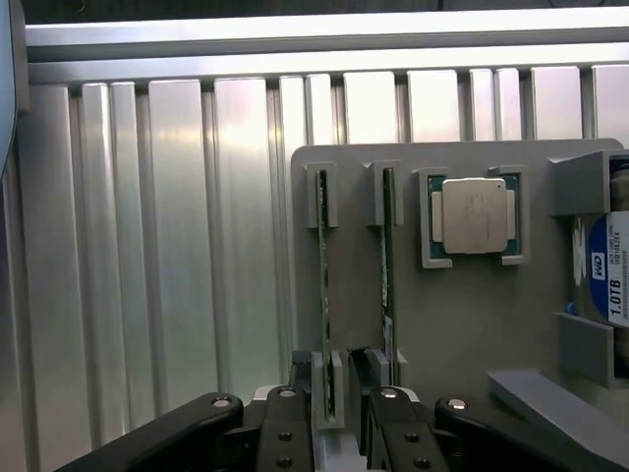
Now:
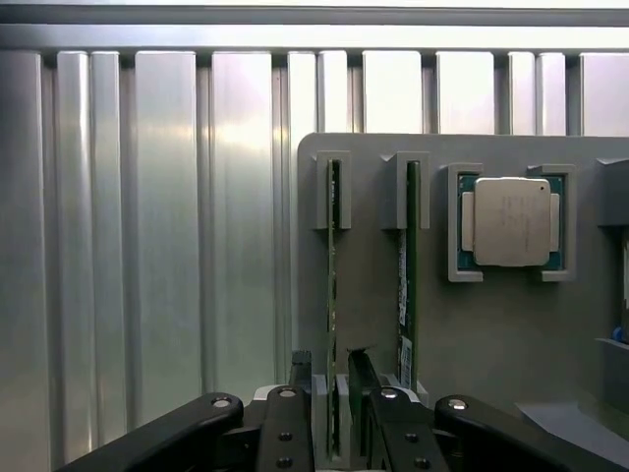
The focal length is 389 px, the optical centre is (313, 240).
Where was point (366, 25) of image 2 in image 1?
[345, 50]
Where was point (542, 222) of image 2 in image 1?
[499, 215]
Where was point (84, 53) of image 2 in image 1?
[104, 85]
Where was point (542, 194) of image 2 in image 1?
[499, 191]
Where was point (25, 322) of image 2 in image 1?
[63, 316]
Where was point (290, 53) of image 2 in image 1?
[281, 78]
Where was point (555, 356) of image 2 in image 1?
[518, 329]
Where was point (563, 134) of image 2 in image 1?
[518, 137]
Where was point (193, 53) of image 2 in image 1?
[197, 81]
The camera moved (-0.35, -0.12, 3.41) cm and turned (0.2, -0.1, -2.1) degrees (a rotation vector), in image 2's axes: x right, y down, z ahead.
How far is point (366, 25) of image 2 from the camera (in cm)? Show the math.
Match in image 1: (345, 50)
Lens distortion: small
Corrected for the turn = (345, 50) rotated by (-0.2, 0.1, 2.1) degrees = (353, 53)
Parallax in y = 53 - 25 = 28 px
Pixels from centre = 53 - 240 = -187 px
Depth = (focal length * move down - pixels from centre * move ahead) / parallax = (389 * (-0.12) - (-187) * 3.41) / 28 = (-46.68 - (-637.67)) / 28 = 590.99 / 28 = 21.1 cm
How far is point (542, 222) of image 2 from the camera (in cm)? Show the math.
Match in image 1: (499, 215)
Lens distortion: small
Corrected for the turn = (499, 215) rotated by (-0.2, 0.1, 2.1) degrees = (501, 223)
Parallax in x = 501 - 542 = -41 px
Pixels from centre = 501 - 313 = 188 px
Depth = (focal length * move right - pixels from centre * move ahead) / parallax = (389 * (-0.35) - 188 * 3.41) / (-41) = (-136.15 - 641.08) / (-41) = -777.23 / (-41) = 19.0 cm
